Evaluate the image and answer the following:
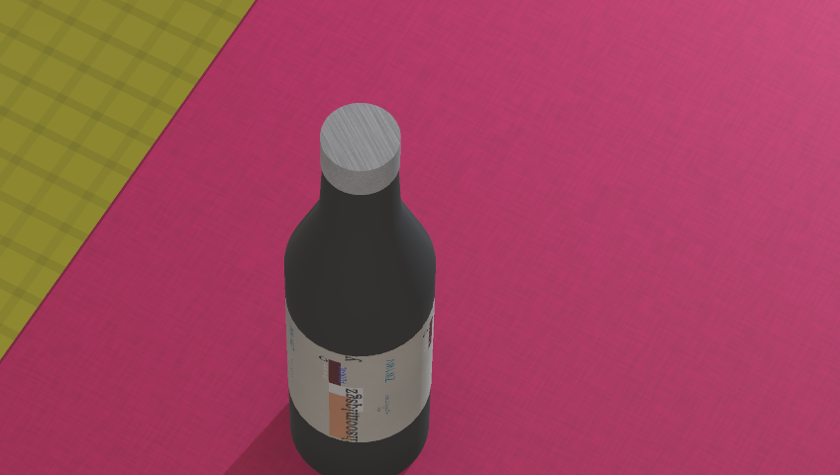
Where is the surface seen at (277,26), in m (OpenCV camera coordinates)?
(-0.066, -0.098, 1.535)

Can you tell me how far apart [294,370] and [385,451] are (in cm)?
6.1

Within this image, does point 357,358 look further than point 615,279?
No

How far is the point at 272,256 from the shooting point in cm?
147.3

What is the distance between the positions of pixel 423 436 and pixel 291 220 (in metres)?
0.128

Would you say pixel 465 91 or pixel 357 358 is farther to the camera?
pixel 465 91

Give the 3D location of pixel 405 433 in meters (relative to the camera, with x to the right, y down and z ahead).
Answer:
(-0.006, 0.082, 1.392)

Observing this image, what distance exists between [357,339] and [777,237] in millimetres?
258

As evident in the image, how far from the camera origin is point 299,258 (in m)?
1.296

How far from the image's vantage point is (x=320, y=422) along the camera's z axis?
1.376 m

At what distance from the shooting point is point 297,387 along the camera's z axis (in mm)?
1370

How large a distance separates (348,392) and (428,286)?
0.066m

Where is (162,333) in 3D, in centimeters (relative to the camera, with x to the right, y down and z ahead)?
(-11.2, 4.2, 145.2)

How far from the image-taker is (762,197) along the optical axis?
4.897 ft

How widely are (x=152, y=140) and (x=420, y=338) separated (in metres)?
1.068

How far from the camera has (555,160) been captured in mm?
1501

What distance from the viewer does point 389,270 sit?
128.3cm

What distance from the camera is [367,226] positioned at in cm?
125.9

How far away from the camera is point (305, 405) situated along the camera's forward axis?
1.375 m

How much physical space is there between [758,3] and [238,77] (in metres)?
0.244
